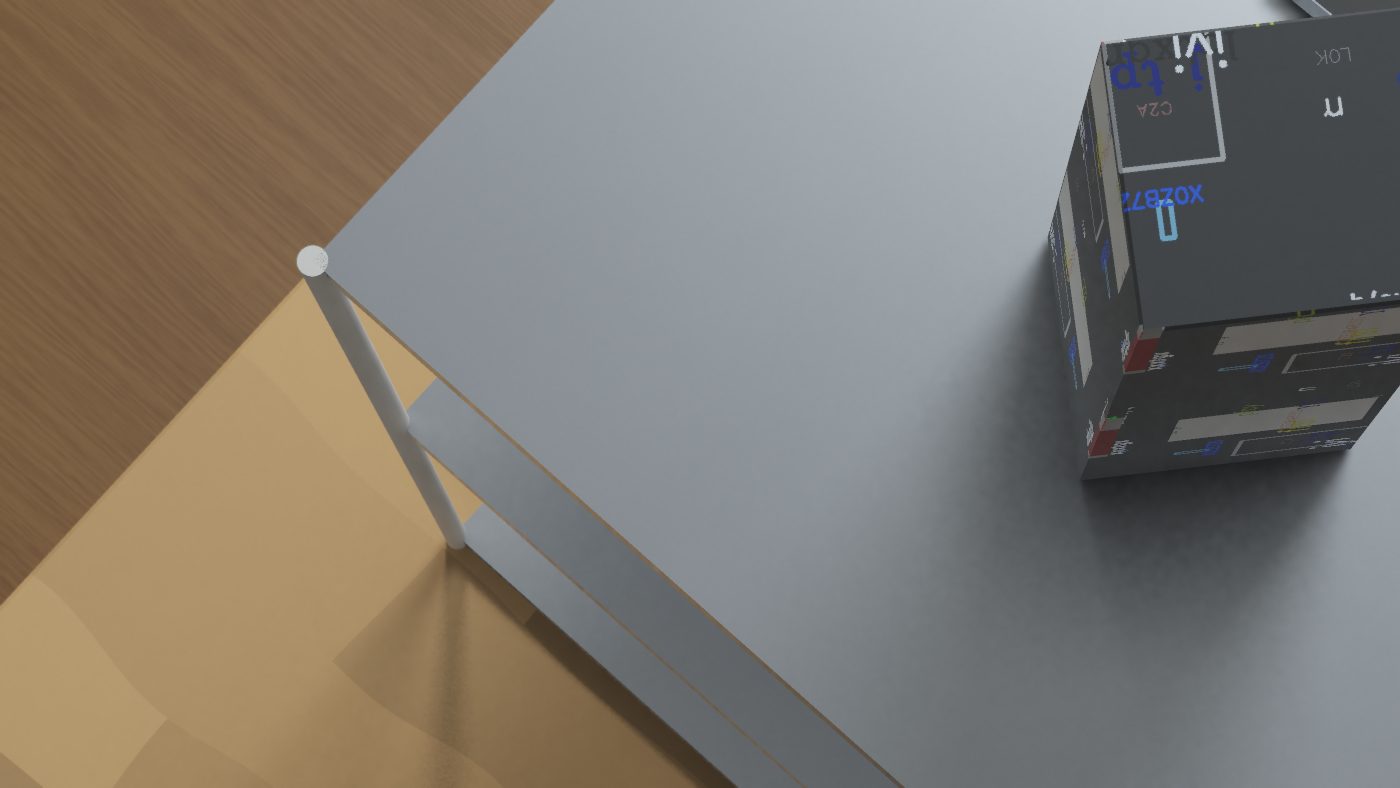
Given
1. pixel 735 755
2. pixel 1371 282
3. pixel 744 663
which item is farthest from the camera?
pixel 735 755

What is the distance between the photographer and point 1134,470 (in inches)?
43.14

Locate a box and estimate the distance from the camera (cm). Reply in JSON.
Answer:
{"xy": [1232, 244], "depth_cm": 91.2}

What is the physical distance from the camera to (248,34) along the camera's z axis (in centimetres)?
249.7

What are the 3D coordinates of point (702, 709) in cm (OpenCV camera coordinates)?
(0.1, 11.8, 157.9)

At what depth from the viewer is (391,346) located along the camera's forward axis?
1619mm

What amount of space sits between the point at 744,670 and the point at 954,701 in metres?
0.251

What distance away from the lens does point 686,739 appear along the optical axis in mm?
1577

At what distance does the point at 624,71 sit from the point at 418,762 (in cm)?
52.3

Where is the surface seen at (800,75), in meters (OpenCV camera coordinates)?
(0.027, -0.085, 1.124)

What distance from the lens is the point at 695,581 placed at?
110.0 centimetres

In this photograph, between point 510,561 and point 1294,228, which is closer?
point 1294,228

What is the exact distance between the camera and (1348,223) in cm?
91.3

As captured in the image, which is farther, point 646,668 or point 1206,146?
point 646,668

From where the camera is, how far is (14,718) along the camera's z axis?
62.84 inches

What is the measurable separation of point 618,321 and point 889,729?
12.9 cm

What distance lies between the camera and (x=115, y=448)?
2.453 meters

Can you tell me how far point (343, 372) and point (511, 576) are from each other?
105 millimetres
